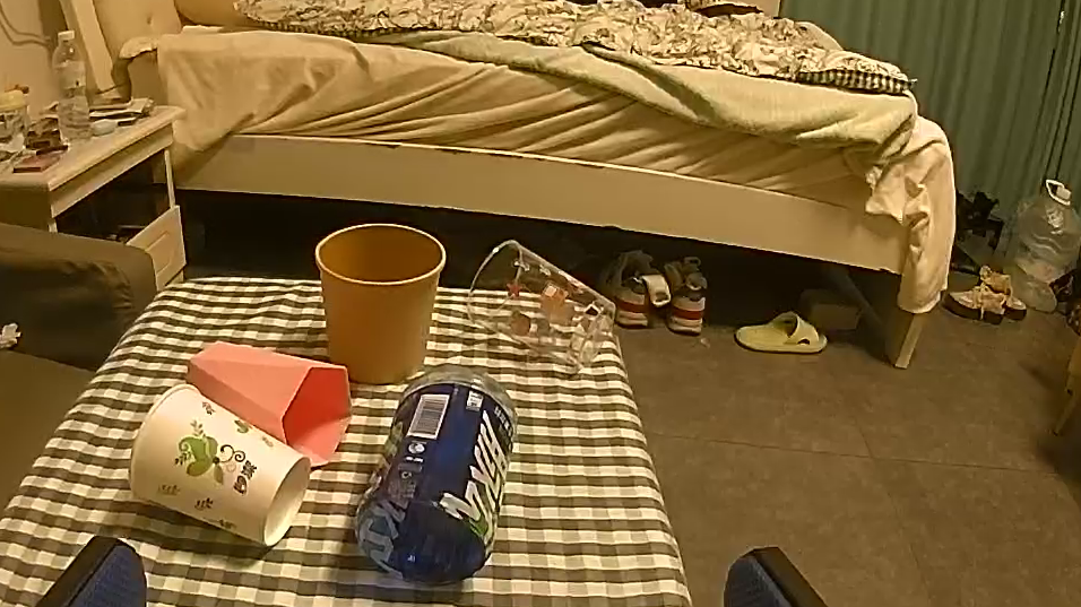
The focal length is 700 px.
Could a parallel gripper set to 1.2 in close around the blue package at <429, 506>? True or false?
False
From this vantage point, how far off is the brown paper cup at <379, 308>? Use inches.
18 in
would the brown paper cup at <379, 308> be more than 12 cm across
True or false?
False
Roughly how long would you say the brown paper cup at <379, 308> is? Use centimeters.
12 cm
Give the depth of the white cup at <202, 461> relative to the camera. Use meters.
0.34 m
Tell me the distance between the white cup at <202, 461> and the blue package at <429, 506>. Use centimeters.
12 cm
